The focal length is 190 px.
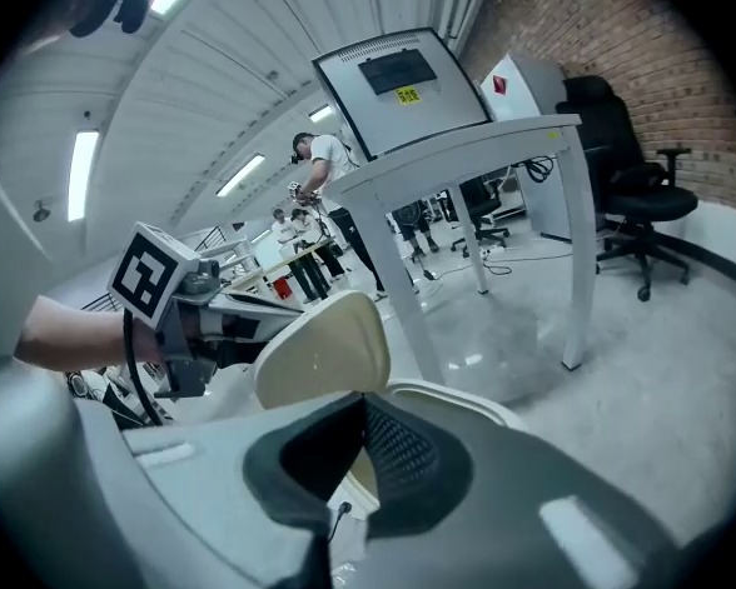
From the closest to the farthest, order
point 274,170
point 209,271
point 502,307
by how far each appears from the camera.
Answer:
point 209,271 → point 502,307 → point 274,170

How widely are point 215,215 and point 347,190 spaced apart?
527.4cm

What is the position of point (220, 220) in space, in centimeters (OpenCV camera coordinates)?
(-381.8, -195.7, 400.4)

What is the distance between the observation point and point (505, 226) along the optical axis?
6.757 ft

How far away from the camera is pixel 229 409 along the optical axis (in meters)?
1.178

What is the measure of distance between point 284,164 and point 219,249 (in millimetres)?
2414

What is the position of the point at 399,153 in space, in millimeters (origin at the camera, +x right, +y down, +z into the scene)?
(50, -221, 255)

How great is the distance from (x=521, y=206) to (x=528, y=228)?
0.725 m

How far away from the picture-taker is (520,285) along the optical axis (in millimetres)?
1008

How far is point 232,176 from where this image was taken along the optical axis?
8.309 feet

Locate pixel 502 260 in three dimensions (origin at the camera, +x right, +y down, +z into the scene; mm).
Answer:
(1122, -287, 1380)

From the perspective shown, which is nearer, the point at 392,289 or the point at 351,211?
the point at 351,211

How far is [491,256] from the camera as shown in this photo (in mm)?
1522

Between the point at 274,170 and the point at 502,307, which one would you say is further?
the point at 274,170

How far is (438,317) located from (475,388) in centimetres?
56.7

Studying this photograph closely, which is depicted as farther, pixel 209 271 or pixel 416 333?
pixel 416 333

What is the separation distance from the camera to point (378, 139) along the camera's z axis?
449 millimetres

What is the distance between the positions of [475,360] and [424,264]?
1.562 meters

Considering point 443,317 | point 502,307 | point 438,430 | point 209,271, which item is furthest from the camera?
point 443,317

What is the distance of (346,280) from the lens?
3.181 m

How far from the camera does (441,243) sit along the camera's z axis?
2.654 m

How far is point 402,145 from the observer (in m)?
0.457

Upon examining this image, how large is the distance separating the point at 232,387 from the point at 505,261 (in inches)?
107.42
